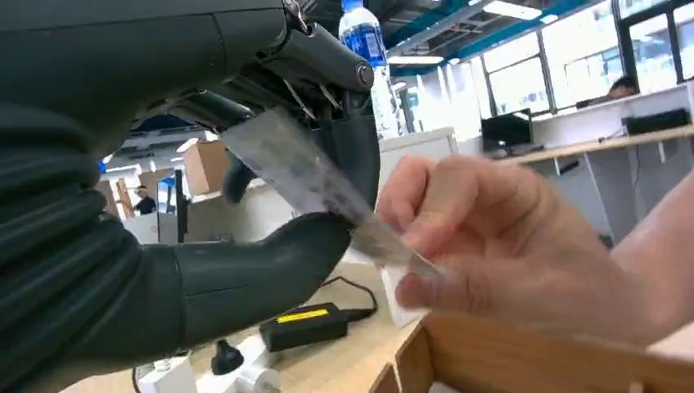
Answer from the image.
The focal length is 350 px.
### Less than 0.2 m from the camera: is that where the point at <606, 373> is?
Yes

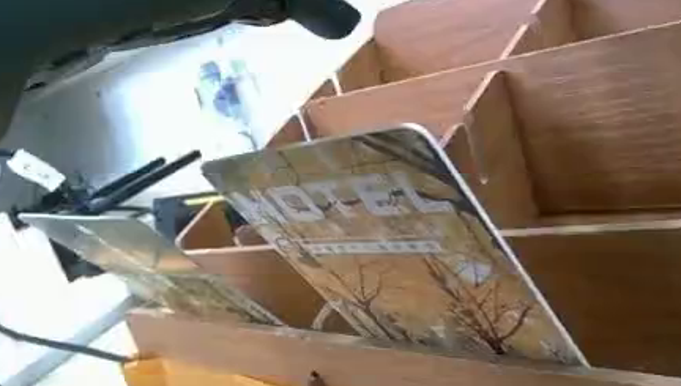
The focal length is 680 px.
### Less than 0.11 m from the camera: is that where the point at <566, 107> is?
No

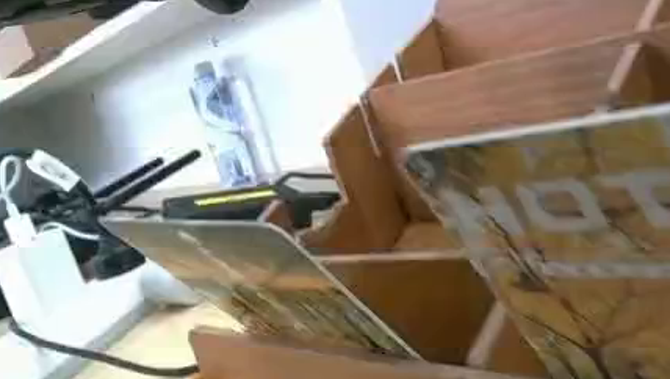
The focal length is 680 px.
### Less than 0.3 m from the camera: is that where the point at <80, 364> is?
No

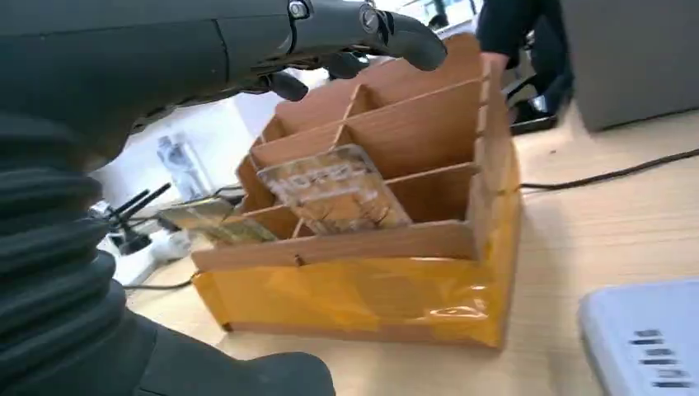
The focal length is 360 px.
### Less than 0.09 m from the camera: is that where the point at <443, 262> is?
No

